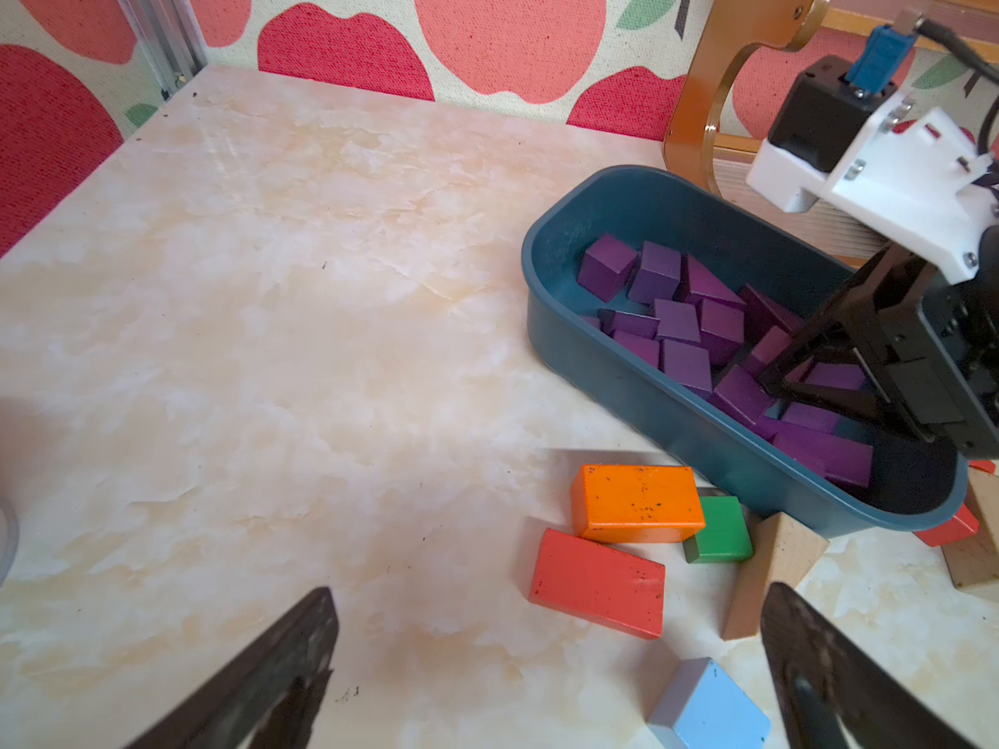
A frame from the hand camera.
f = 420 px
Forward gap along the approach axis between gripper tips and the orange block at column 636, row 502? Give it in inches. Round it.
4 inches
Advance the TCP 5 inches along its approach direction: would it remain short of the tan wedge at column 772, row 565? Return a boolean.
false
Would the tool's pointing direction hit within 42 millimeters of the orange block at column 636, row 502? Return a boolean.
false
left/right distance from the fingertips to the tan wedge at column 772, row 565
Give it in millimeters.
right 106 millimeters
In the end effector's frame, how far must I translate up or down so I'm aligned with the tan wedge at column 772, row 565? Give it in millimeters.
down 77 millimeters
